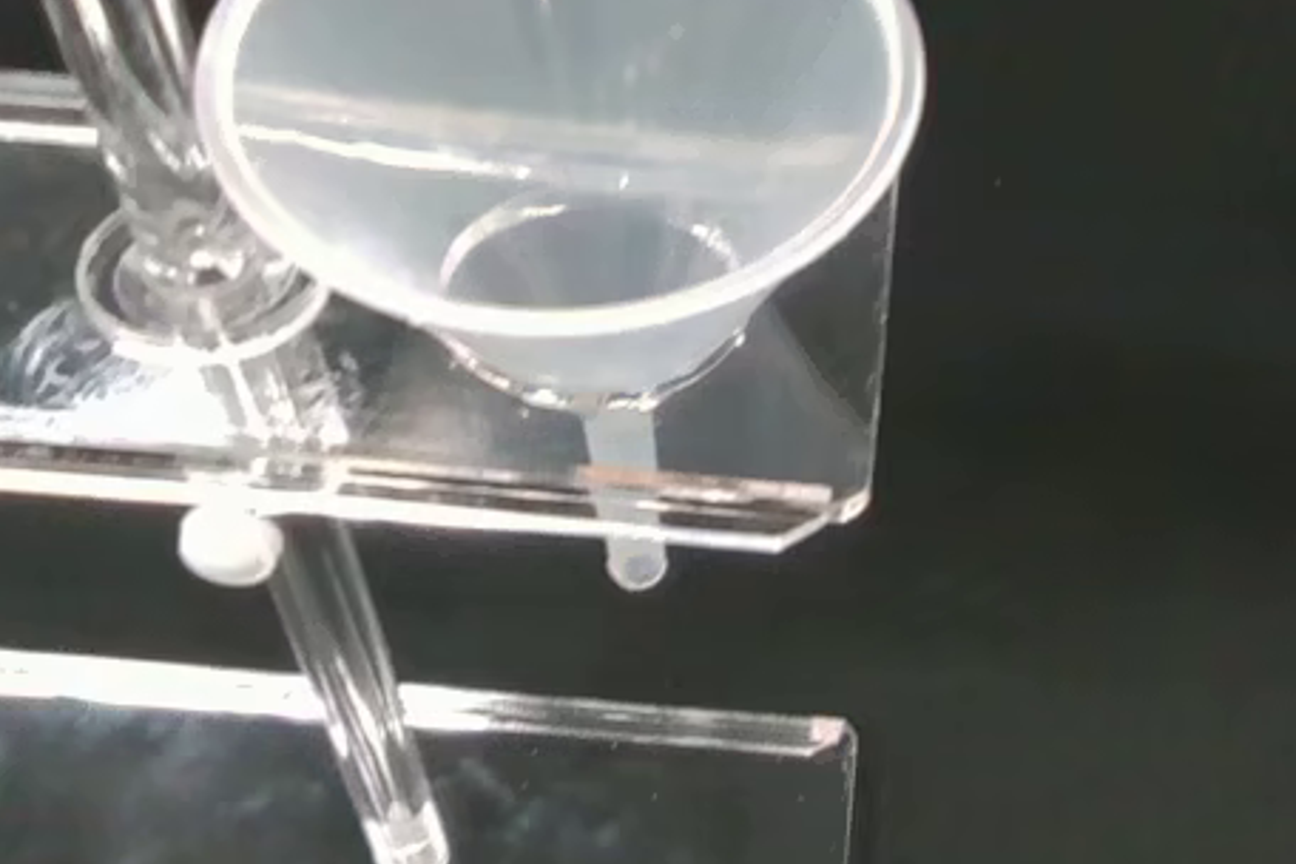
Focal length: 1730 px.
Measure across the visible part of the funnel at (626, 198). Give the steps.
Actual size ≈ 7.6 cm
Edges: (234, 198), (879, 198)
Size in pixels = 879 − 234 = 645 px
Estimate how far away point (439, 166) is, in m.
0.248
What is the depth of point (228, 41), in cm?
22.0
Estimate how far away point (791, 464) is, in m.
0.237
